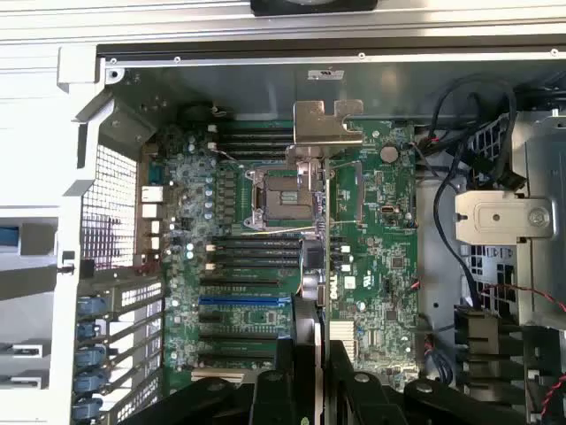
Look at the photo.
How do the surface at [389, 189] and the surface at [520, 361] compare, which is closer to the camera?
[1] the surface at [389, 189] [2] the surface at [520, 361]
[2] the surface at [520, 361]
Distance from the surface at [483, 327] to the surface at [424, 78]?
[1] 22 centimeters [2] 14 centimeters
[1] 22 centimeters
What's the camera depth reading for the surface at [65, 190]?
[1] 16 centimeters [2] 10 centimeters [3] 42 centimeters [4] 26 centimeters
[4] 26 centimeters
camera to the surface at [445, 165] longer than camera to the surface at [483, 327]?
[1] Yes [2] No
[1] Yes
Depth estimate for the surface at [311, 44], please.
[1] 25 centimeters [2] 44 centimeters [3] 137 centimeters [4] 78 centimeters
[1] 25 centimeters
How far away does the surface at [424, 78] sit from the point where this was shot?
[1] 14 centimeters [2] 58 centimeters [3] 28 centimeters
[3] 28 centimeters
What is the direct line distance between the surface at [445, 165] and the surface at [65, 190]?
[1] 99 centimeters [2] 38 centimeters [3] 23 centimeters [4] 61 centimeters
[2] 38 centimeters
